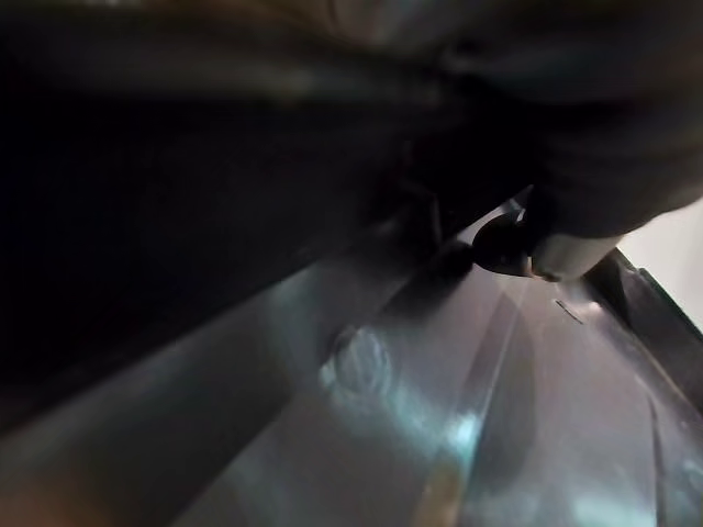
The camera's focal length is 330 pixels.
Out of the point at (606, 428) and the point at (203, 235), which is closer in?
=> point at (203, 235)
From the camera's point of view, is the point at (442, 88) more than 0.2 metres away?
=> no
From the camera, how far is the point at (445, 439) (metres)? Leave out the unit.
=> 0.083
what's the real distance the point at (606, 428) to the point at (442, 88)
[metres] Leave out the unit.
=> 0.139
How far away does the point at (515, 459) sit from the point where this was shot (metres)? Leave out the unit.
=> 0.095
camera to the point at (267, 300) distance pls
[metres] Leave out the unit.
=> 0.073
